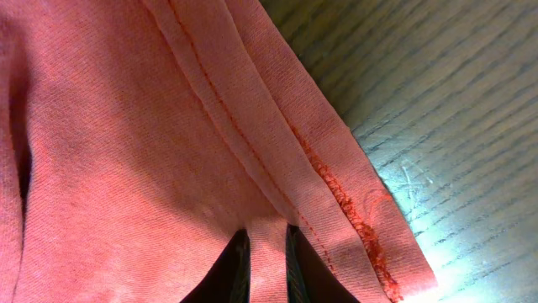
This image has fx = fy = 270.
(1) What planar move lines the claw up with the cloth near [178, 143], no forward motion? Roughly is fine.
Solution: left 3 centimeters, up 4 centimeters
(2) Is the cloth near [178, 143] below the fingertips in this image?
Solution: no
